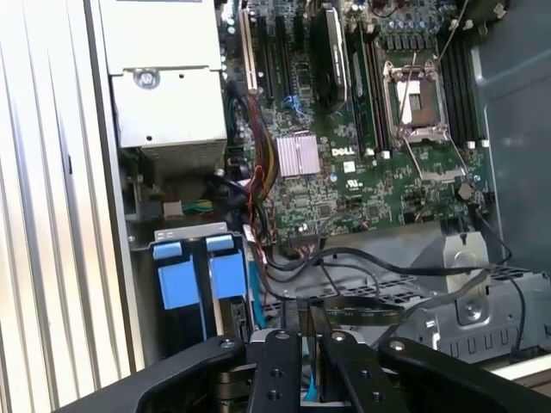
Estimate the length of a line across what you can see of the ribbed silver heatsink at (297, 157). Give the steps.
True size ≈ 4.5 cm
Opposite edges: (295, 133), (300, 175)
Size in the image = √((300 - 295)² + (175 - 133)²) = 42 px
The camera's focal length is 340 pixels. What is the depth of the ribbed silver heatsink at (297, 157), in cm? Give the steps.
Depth = focal length × true size / size in the image = 340 × 4.5 / 42 = 36.4 cm
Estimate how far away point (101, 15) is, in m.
0.195
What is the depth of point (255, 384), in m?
0.085
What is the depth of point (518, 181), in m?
0.400
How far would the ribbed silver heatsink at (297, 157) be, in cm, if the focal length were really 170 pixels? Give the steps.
Depth = focal length × true size / size in the image = 170 × 4.5 / 42 = 18.2 cm
